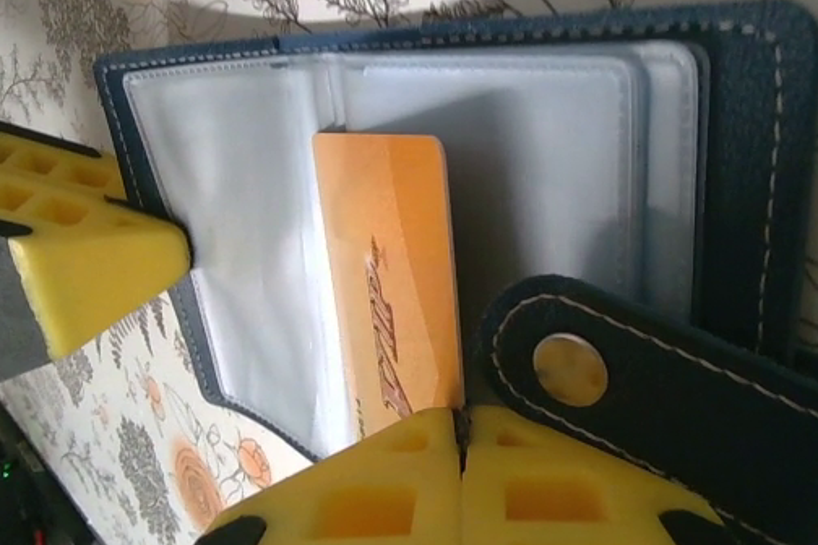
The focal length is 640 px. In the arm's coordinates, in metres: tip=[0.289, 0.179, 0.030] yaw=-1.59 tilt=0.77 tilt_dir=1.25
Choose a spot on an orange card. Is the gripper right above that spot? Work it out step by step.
Orange card: at (380, 182)
Where the gripper would land: (541, 386)
Offset right in the picture ≈ -0.023 m
Offset up in the picture ≈ 0.036 m
Picture right, in the arm's axes = (cos(yaw), sin(yaw)) = (cos(-1.59), sin(-1.59)) = (-0.019, -1.000)
Picture up, in the arm's axes = (-sin(yaw), cos(yaw)) = (1.000, -0.019)
Move = offset right * picture right + offset up * picture up = -0.023 * (-0.019, -1.000) + 0.036 * (1.000, -0.019) = (0.036, 0.022) m
Target = tip + move = (0.289, 0.179) + (0.036, 0.022) = (0.325, 0.201) m
Distance to move = sqrt(0.036^2 + 0.022^2) = 0.042 m
Lined up (within 0.02 m)? 0.042 >= 0.02, so no
